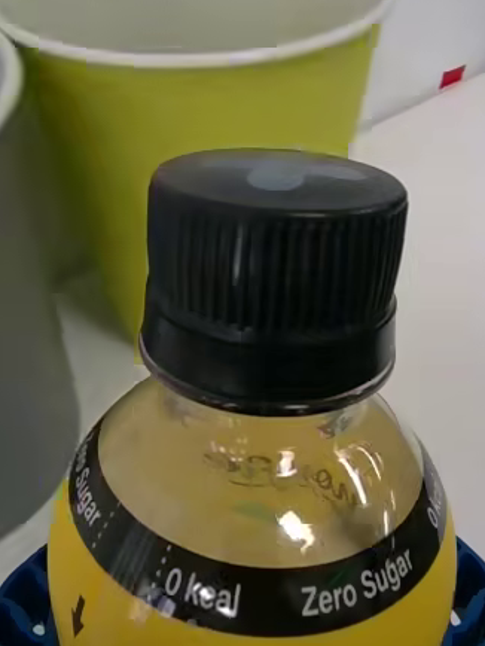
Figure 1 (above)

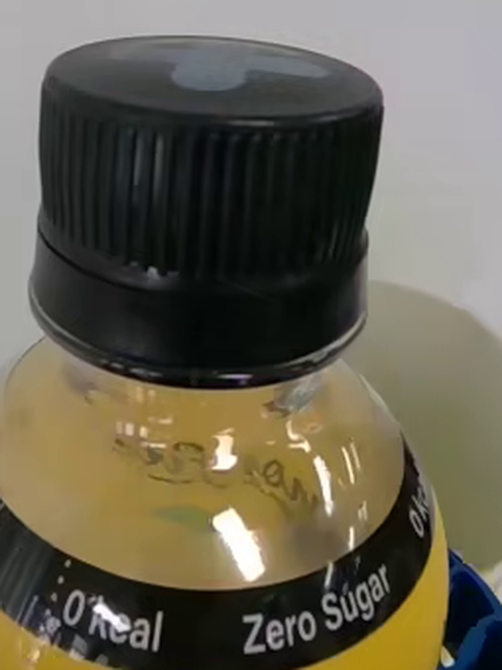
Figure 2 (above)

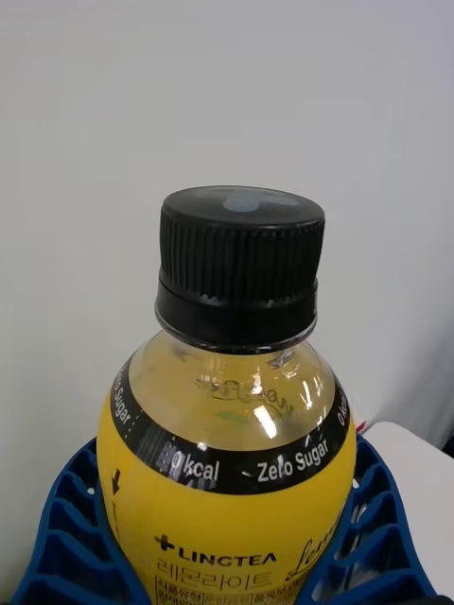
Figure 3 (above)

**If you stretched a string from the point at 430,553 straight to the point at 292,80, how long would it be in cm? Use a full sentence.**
The point at 430,553 and the point at 292,80 sit about 58 centimetres from each other.

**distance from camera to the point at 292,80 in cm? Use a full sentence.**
From where the picture was taken, the point at 292,80 is about 25 centimetres away.

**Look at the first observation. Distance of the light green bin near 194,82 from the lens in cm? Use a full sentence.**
Relative to the camera, the light green bin near 194,82 sits at a depth of 24 centimetres.

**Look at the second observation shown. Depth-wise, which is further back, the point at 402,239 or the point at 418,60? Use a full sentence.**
Comparing how far the point at 402,239 and the point at 418,60 are from the camera, the farther is the point at 402,239.

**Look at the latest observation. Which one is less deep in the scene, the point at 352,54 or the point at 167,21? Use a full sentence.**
Of the two, the point at 352,54 and the point at 167,21, the one nearest the camera is the point at 167,21.

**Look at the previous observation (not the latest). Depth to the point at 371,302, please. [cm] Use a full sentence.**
The depth of the point at 371,302 is 45 centimetres.

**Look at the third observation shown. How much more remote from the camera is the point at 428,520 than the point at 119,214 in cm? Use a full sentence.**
The point at 428,520 is more remote from the camera than the point at 119,214 by 32 centimetres.

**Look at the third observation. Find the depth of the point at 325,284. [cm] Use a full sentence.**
The point at 325,284 is at a depth of 38 centimetres.

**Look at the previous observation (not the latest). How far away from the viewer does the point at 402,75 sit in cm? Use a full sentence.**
The point at 402,75 is at a depth of 45 centimetres.

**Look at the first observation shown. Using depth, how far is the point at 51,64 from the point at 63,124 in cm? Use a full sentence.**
From the point at 51,64 to the point at 63,124 it is 3 centimetres.

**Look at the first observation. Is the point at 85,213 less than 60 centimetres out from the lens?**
Yes

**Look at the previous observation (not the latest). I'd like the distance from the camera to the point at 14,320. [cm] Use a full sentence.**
The range from the camera to the point at 14,320 is 36 centimetres.

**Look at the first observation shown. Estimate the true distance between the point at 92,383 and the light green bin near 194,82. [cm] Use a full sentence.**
Measured in 3D, the distance from the point at 92,383 to the light green bin near 194,82 is 23 centimetres.

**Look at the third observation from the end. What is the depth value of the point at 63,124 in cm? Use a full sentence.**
The distance from the camera to the point at 63,124 is 28 centimetres.

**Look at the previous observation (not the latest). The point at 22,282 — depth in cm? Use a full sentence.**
The distance between the lens and the point at 22,282 is 35 centimetres.

